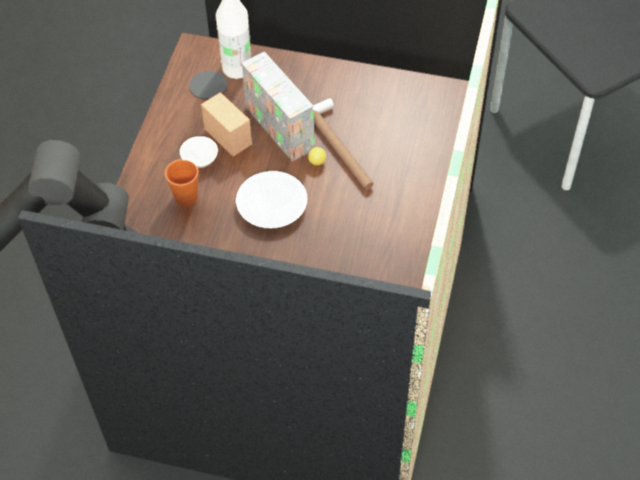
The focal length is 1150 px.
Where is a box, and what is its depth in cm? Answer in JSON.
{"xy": [226, 124], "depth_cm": 273.4}
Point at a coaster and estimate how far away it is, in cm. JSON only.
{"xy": [208, 84], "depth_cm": 292.7}
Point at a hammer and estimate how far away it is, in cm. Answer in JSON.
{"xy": [339, 144], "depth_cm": 278.1}
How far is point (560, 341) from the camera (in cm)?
332.5
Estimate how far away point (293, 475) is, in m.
2.974
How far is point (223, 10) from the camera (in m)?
2.776
